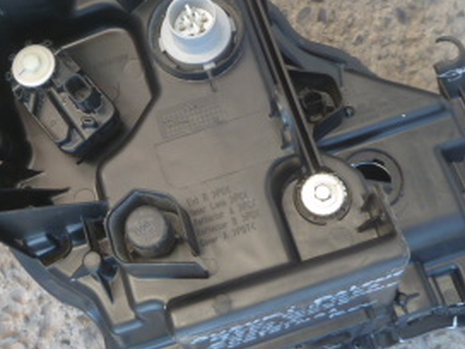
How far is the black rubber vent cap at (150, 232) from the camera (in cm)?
57.0
